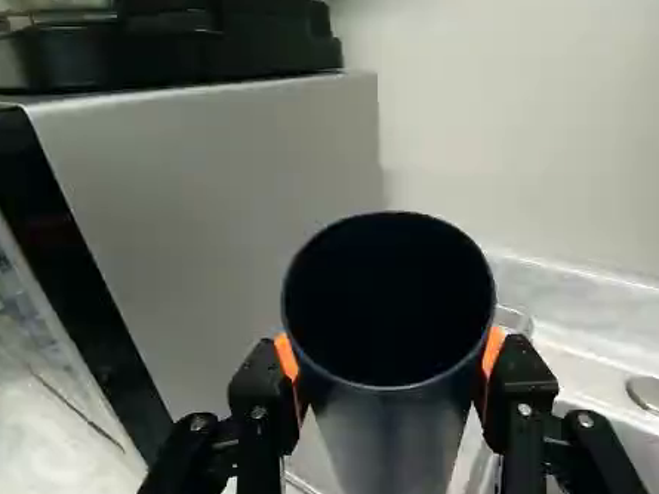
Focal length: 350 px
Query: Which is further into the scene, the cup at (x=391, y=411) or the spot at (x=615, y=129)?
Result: the spot at (x=615, y=129)
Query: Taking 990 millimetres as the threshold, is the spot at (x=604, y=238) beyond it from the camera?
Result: no
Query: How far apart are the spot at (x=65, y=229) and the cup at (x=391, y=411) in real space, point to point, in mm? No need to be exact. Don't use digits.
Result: two hundred six millimetres
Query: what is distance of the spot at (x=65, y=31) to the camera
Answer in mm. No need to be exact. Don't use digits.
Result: two hundred twenty-six millimetres
